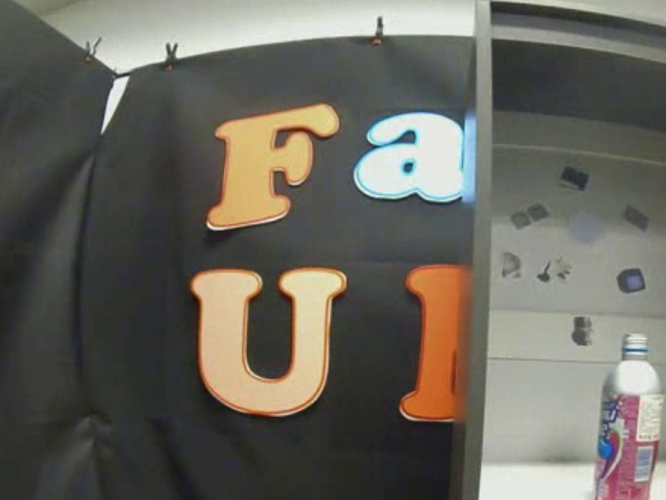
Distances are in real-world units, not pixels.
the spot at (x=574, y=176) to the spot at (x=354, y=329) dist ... 49.0cm.
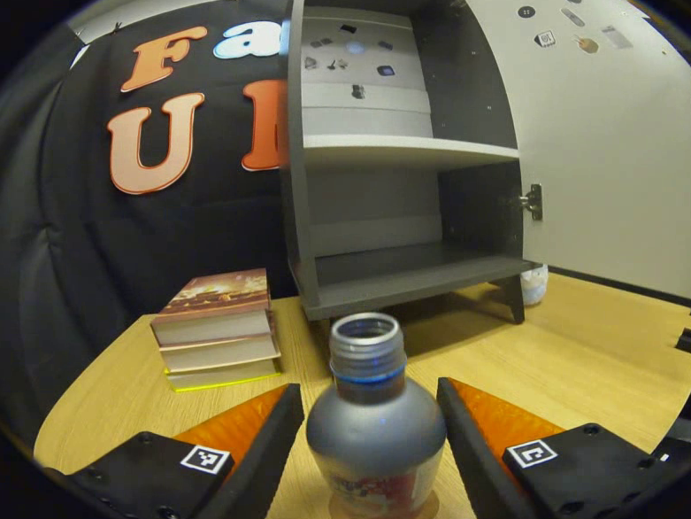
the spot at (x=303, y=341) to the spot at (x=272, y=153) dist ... 52.9cm.
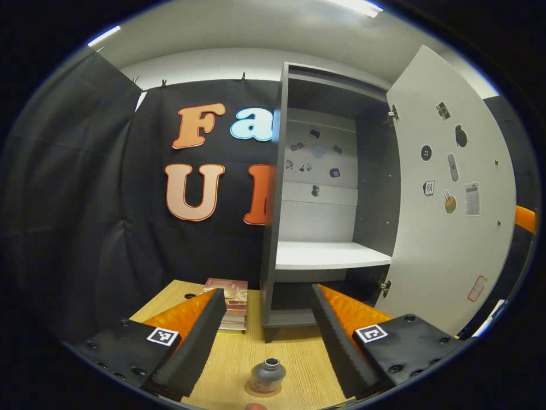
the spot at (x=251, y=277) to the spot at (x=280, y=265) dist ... 53.5cm.
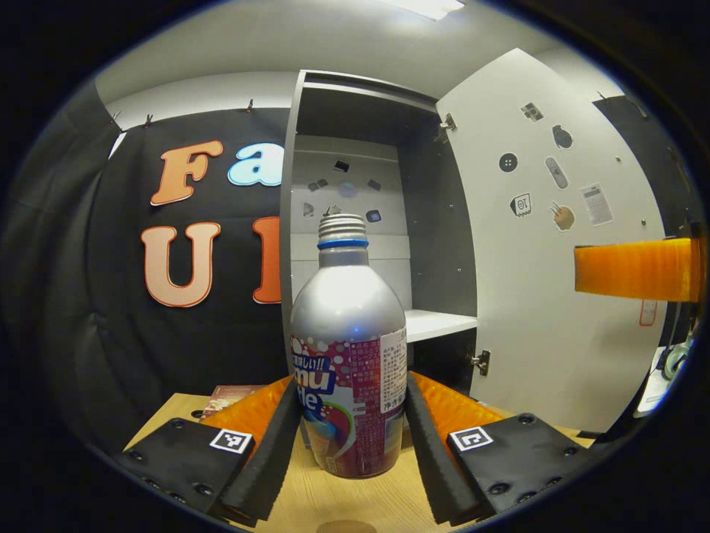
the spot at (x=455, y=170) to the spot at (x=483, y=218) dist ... 16.2cm.
